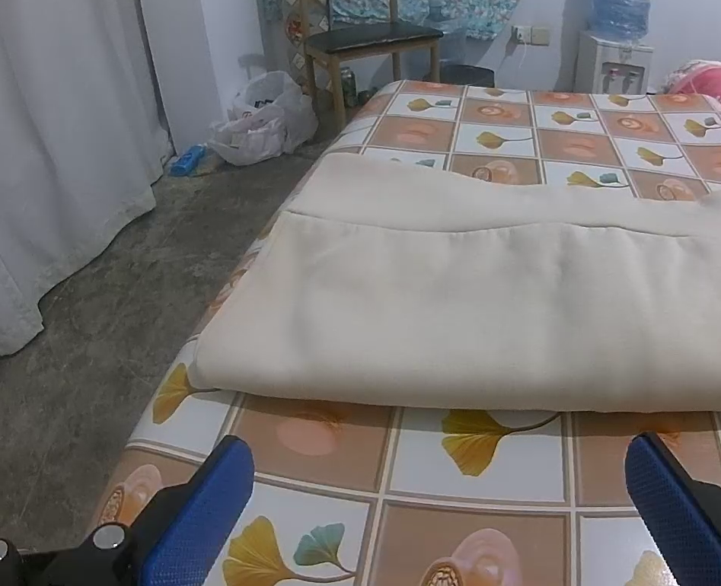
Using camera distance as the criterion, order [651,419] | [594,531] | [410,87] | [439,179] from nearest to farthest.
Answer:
1. [594,531]
2. [651,419]
3. [439,179]
4. [410,87]

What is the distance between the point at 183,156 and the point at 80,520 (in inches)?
56.58

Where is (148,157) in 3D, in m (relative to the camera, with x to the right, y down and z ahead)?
(-0.825, -0.511, 1.621)

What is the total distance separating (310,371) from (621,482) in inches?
7.35

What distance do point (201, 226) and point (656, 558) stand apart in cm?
142.1

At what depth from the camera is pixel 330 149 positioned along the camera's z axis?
55.5 cm

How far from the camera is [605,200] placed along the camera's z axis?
1.171 feet

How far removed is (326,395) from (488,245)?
14.9 centimetres

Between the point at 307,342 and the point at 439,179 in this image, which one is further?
the point at 439,179

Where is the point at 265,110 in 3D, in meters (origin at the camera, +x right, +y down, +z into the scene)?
(-0.366, -0.663, 1.621)

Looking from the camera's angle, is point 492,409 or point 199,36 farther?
point 199,36

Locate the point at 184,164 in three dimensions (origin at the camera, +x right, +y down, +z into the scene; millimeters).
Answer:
(-701, -500, 1712)

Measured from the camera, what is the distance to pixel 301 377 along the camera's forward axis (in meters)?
0.270

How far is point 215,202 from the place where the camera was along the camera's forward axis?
4.925 feet

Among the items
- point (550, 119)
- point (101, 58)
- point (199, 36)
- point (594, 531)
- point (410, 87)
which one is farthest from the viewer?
point (199, 36)

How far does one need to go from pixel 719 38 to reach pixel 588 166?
194.8 centimetres

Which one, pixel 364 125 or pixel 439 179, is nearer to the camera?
pixel 439 179

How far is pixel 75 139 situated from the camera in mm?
1192

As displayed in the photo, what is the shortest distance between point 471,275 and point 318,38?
152.5 centimetres

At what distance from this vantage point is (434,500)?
226 millimetres

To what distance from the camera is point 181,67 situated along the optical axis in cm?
159.8

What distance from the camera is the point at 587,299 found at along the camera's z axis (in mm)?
248

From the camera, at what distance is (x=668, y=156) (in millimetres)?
477
